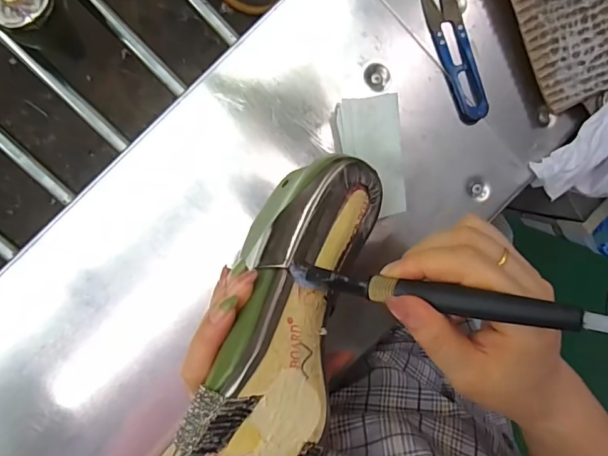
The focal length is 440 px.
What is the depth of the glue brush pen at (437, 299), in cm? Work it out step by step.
Edges: (292, 276), (584, 319)
True size across the line of sight ~ 14.6 cm
Apparent size = sqrt((584 - 292)**2 + (319 - 276)**2) = 295 px
Depth = focal length * true size / apparent size = 440 * 14.6 / 295 = 21.8 cm
